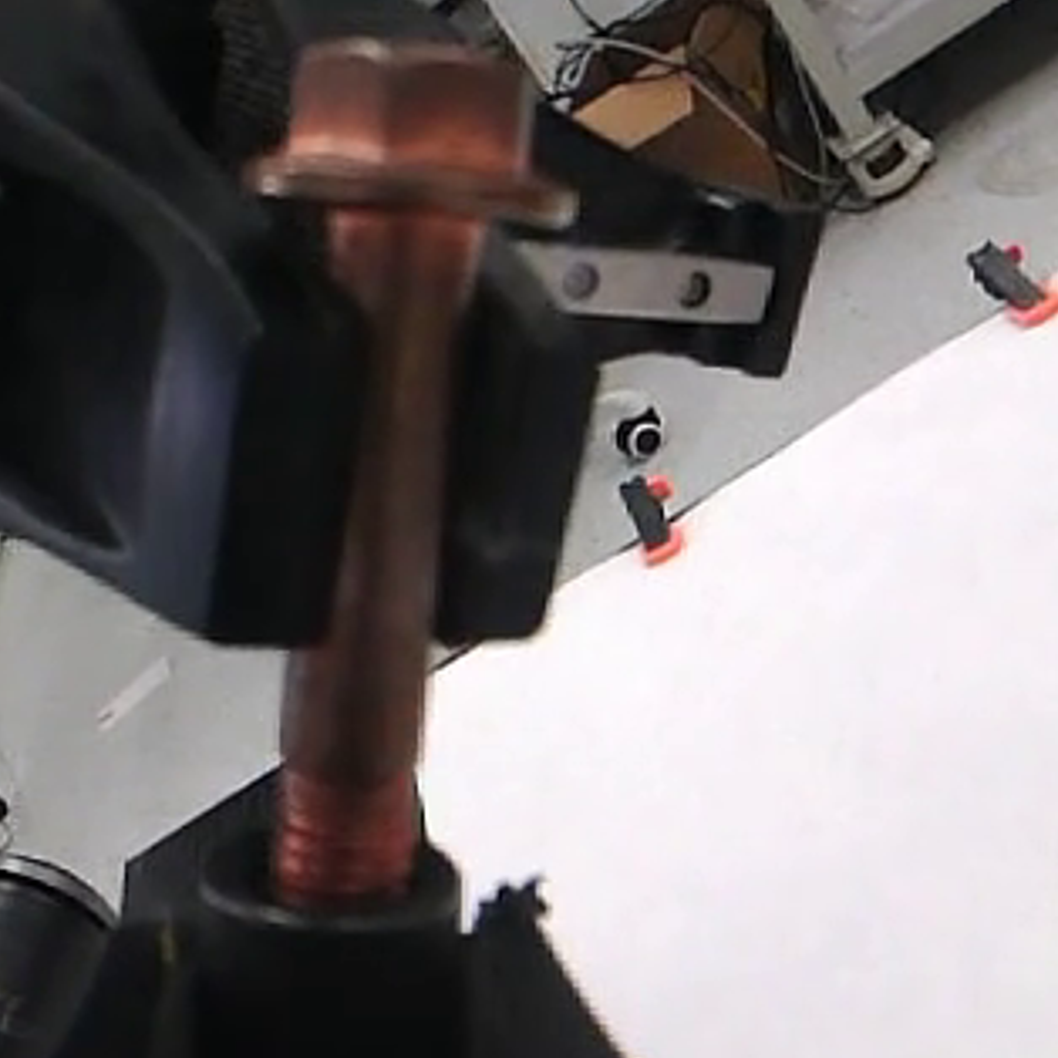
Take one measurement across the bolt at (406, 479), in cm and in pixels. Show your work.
Real size ≈ 5.1 cm
Edges: (403, 51), (410, 870)
Size in the image = √((410 - 403)² + (870 - 51)²) = 819 px
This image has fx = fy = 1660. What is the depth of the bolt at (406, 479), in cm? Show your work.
Depth = focal length × real size / size in the image = 1660 × 5.1 / 819 = 10.3 cm
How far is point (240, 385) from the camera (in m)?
0.10
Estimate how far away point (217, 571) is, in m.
0.10
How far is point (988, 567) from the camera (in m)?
0.57
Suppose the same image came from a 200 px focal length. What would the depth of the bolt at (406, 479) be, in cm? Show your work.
Depth = focal length × real size / size in the image = 200 × 5.1 / 819 = 1.2 cm
